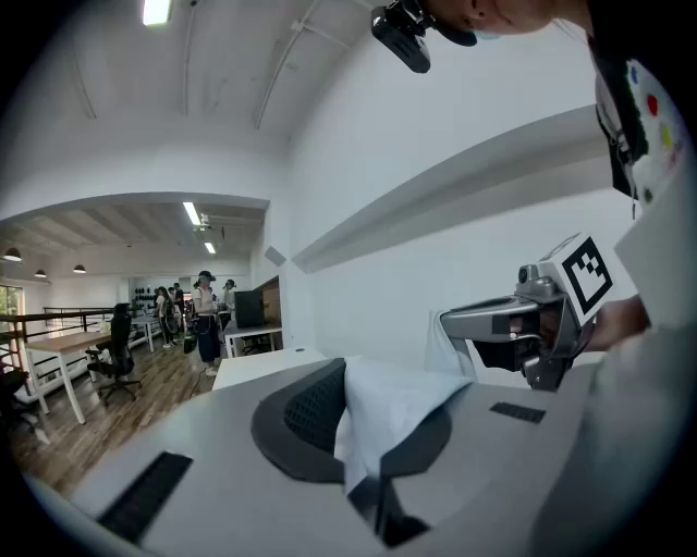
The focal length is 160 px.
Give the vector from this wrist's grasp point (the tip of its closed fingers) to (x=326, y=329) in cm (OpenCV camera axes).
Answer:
(-17.8, 35.4, 120.9)

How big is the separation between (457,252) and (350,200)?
51.6cm

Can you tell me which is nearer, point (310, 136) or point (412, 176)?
point (412, 176)

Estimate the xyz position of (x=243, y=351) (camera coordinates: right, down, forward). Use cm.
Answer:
(-216.0, 151.4, 296.0)

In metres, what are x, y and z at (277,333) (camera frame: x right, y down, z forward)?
(-1.266, 0.980, 2.795)

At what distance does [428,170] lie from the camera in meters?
0.421

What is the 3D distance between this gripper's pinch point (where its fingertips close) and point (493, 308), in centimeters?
13.7

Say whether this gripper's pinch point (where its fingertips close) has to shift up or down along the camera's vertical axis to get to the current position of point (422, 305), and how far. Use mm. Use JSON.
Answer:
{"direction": "down", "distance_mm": 51}

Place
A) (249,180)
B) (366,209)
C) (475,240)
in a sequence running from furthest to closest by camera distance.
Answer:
(249,180) > (366,209) > (475,240)

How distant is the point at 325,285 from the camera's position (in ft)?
4.268

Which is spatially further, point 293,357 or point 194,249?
point 194,249

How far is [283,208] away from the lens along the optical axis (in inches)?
59.68

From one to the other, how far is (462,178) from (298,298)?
1457 millimetres

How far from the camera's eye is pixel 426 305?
621 mm

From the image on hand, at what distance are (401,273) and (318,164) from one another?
0.941 m

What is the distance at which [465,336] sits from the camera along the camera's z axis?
5.56 inches

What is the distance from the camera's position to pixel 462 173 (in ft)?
1.407

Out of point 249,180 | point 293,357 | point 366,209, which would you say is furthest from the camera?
point 249,180

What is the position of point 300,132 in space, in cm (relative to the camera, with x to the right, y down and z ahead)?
(-49.8, -158.0, 137.4)

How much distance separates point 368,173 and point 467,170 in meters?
0.385

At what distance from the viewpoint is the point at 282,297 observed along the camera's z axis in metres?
1.671

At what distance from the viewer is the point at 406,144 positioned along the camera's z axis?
0.463 m

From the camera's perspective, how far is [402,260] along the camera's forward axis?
711 millimetres

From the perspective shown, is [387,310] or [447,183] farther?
[387,310]

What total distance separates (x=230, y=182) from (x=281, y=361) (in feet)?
5.482

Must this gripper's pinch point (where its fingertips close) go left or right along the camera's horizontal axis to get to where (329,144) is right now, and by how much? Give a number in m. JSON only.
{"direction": "left", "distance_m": 0.121}

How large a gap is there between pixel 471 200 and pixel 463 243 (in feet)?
0.497
